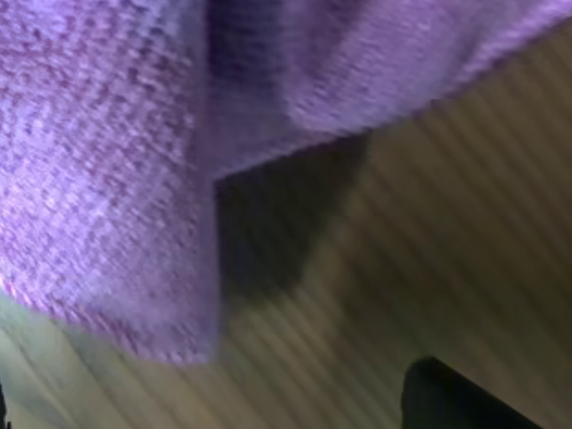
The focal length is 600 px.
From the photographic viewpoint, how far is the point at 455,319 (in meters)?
0.122

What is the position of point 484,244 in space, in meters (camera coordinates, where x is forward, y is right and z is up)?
(0.118, 0.036, -0.005)

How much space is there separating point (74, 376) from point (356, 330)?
0.064 metres

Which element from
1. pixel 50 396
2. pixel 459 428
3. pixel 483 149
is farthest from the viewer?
pixel 50 396

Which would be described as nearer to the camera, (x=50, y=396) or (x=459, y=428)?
(x=459, y=428)

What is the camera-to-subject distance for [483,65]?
0.105 meters

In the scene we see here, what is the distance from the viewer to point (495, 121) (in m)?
0.112

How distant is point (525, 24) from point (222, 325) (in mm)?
78

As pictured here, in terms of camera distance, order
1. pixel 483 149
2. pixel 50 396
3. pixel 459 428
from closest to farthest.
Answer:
pixel 459 428, pixel 483 149, pixel 50 396

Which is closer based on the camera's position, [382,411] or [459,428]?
[459,428]

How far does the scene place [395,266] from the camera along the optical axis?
12.0 centimetres

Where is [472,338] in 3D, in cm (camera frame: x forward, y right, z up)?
(12.3, 3.5, -2.4)

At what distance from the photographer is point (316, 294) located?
0.402 ft

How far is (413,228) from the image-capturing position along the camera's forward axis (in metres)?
0.118

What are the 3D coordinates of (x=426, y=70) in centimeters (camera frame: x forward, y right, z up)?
(9.8, 2.2, 2.3)

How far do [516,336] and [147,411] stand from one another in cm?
7.8

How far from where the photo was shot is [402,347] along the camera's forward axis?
12.5 cm

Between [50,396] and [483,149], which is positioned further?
[50,396]

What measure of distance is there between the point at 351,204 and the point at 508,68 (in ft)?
0.118

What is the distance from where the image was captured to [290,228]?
0.119 meters

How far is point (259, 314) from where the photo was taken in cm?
12.4
